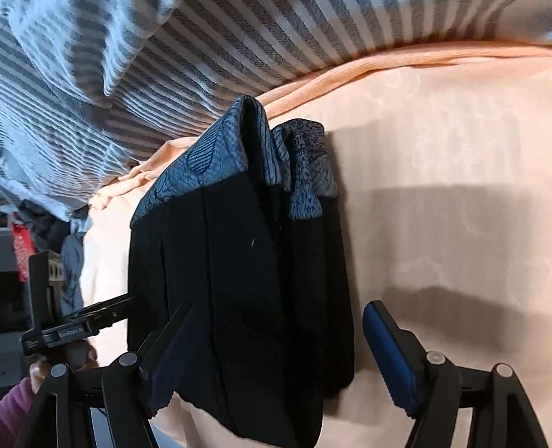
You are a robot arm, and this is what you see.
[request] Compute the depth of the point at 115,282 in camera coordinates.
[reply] about 39.9 centimeters
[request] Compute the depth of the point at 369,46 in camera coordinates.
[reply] about 13.7 centimeters
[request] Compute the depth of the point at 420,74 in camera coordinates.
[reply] about 13.5 centimeters
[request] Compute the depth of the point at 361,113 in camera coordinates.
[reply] about 16.5 centimeters
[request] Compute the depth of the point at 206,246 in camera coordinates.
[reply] about 14.2 centimeters
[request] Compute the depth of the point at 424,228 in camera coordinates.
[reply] about 13.0 centimeters
